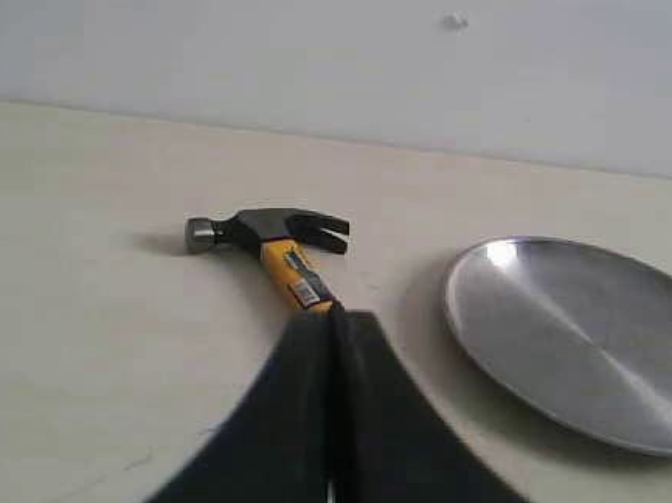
In 3D, how far are the fingertips from the plate @ (x=607, y=345)?
Around 412mm, I'd say.
Lateral offset direction of the hammer @ (x=273, y=238) relative to the TCP: left or right?
That's left.
Would a 200mm advance of the TCP along its approach vector fall short of the hammer @ (x=273, y=238)? (Y/N)
Y.
